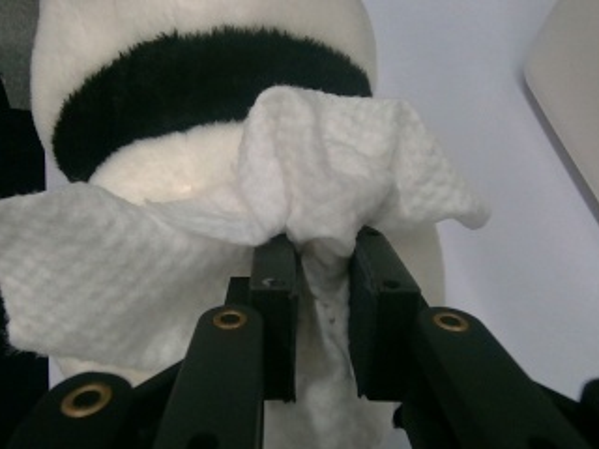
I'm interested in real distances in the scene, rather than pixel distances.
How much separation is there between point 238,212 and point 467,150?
21.3cm

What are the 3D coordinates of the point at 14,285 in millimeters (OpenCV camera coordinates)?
(-60, 13, 81)

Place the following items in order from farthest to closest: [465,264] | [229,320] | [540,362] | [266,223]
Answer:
[465,264] → [540,362] → [266,223] → [229,320]

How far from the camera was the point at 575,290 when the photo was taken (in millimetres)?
223

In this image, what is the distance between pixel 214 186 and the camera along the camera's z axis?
0.105 meters

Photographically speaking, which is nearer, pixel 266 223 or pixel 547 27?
pixel 266 223

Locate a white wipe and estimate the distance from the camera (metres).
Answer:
(281, 188), 0.091 metres

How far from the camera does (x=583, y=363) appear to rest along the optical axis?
0.670 feet

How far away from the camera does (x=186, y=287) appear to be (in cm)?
9.2

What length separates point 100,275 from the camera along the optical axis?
0.084m

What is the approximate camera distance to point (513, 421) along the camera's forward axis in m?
0.049

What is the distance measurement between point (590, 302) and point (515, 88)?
154 mm

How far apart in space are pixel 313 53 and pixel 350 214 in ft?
0.237

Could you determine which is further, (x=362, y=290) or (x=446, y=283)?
(x=446, y=283)

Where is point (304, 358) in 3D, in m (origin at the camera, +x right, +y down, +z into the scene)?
(0.001, 0.030, 0.090)

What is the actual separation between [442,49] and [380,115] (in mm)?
245

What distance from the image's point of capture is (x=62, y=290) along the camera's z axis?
83mm

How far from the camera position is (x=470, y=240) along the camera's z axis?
0.233 metres
